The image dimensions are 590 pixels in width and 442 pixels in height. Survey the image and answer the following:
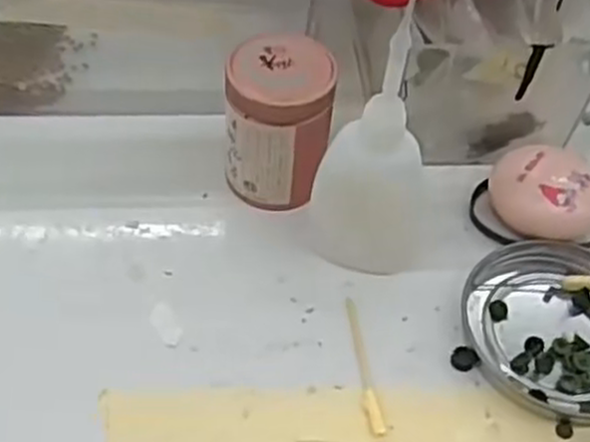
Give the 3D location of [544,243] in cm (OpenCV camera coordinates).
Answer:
(10.6, 1.0, 34.0)

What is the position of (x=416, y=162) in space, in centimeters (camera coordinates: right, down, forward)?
(4.5, -2.2, 29.8)

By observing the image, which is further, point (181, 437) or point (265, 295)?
point (265, 295)

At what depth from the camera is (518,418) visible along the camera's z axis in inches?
11.62

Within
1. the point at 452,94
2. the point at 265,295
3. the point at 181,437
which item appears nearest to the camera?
the point at 181,437

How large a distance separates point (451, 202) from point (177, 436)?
16.3 centimetres

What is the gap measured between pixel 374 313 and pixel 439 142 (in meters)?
0.095

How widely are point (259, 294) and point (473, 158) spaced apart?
12.7cm

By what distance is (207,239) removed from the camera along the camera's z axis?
1.111ft

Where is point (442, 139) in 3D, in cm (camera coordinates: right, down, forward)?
(6.9, -3.8, 37.0)

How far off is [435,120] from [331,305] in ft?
0.338

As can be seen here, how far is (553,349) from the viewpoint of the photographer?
314 millimetres

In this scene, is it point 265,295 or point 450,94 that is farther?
point 450,94

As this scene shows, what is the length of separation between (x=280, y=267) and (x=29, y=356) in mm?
105

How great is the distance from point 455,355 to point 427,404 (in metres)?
0.023

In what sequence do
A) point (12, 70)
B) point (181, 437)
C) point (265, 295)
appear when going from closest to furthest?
point (181, 437), point (265, 295), point (12, 70)

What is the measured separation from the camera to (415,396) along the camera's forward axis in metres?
0.300

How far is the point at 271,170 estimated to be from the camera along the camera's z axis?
332 millimetres

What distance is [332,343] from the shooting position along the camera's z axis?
31.1 cm

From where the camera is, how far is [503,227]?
34.6cm

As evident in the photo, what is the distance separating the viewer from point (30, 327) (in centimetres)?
30.8

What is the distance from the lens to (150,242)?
1.106 ft
